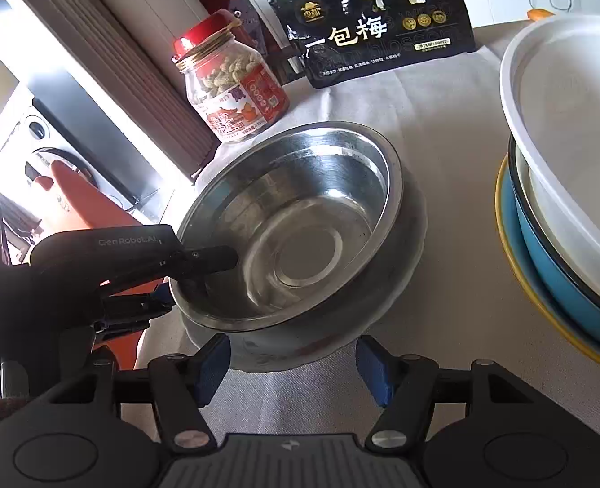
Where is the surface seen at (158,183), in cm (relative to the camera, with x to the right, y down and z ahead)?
(-69.2, -30.4, 153.1)

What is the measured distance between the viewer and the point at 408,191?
0.16m

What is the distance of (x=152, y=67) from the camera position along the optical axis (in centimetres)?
129.3

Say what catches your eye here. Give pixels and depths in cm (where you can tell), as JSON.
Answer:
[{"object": "yellow-edged plate", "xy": [545, 297]}, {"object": "matte white plastic bowl", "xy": [579, 116]}, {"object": "glossy black snack bag", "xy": [377, 21], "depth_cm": 35.1}, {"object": "woven pale grey tablecloth", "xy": [444, 138], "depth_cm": 27.2}]

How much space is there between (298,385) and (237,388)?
4.9 centimetres

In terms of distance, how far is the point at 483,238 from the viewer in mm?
200

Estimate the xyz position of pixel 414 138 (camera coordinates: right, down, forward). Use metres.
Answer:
(0.107, -0.100, 0.291)

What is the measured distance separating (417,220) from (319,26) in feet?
1.16

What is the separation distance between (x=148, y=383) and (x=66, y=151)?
5.759 feet

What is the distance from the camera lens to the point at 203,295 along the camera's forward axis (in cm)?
21.3

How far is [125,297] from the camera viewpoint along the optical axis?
0.743 ft

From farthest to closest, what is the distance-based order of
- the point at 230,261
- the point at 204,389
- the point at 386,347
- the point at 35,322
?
the point at 230,261, the point at 386,347, the point at 35,322, the point at 204,389

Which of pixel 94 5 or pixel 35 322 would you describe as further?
pixel 94 5

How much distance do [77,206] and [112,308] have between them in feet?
1.51

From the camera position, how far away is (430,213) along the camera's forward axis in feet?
0.77

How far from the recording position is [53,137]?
126.2 cm

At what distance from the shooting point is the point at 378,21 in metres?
0.35

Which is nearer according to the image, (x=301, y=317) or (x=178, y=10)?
(x=301, y=317)
